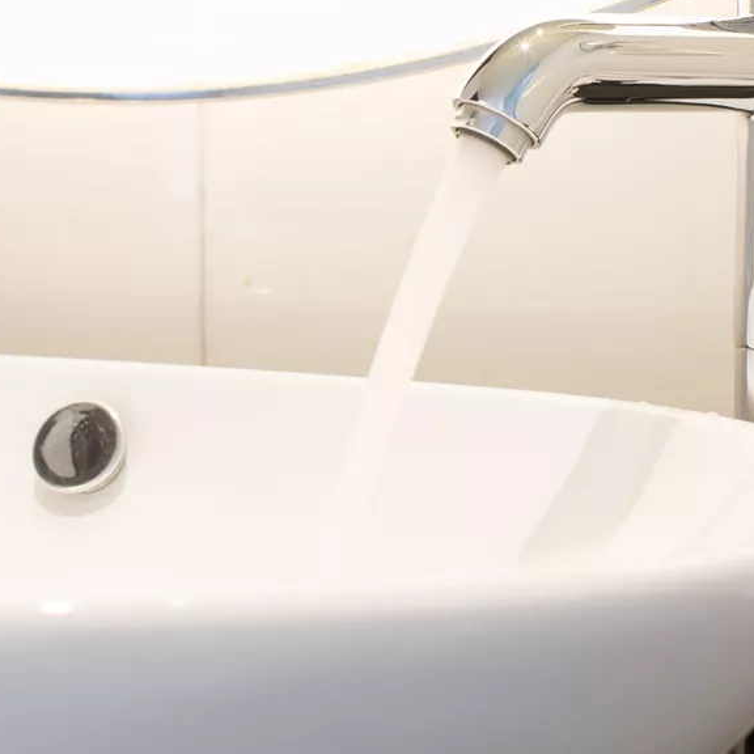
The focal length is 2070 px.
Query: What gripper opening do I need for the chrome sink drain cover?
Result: ~1.4 inches
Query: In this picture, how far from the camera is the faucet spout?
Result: ~25.4 inches
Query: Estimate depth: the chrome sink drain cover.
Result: ~31.4 inches
